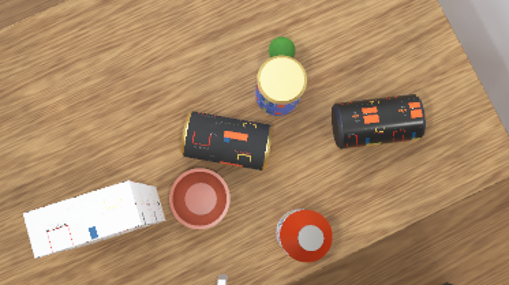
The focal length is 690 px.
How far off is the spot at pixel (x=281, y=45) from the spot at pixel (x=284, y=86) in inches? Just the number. 4
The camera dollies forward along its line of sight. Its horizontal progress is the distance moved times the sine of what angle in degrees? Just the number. 5
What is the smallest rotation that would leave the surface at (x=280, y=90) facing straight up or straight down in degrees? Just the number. 0
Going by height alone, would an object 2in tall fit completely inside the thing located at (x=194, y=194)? No.
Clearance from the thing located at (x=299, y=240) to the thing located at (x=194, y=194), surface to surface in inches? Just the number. 3
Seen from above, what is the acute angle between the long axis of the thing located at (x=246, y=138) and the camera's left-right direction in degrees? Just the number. 10
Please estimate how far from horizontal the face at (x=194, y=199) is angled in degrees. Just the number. 0
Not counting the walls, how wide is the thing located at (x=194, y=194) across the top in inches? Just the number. 3
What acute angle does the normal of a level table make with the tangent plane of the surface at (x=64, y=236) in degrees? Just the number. 90
